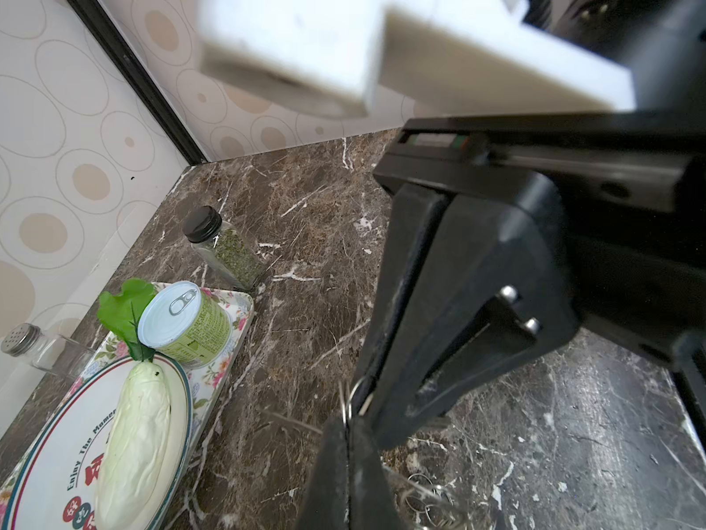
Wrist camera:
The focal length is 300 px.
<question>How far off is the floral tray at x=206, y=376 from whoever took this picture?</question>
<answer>33.4cm</answer>
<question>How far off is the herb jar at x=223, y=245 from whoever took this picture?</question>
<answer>34.4cm</answer>
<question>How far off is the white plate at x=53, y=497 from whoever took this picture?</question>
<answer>29.3cm</answer>
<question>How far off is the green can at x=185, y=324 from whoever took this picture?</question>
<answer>30.5cm</answer>
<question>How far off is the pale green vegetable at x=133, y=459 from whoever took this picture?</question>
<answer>25.6cm</answer>
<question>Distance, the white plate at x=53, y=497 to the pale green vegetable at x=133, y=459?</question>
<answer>12.8cm</answer>
